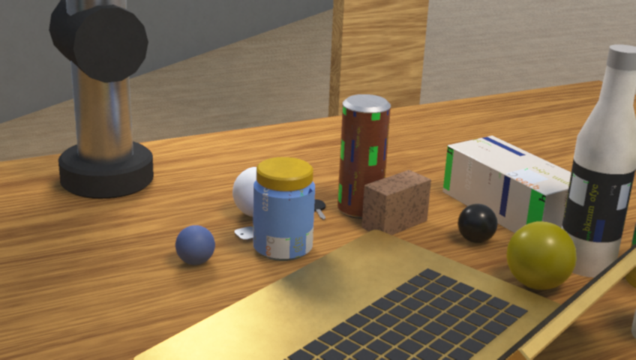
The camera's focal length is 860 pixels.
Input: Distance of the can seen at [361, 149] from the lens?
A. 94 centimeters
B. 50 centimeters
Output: A.
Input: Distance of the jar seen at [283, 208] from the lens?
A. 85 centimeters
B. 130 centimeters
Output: A.
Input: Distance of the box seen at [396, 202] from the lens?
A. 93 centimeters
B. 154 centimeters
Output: A.
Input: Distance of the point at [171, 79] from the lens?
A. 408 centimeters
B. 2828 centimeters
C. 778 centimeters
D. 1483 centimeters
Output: A.
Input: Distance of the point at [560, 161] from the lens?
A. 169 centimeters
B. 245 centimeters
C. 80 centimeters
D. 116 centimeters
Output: D.
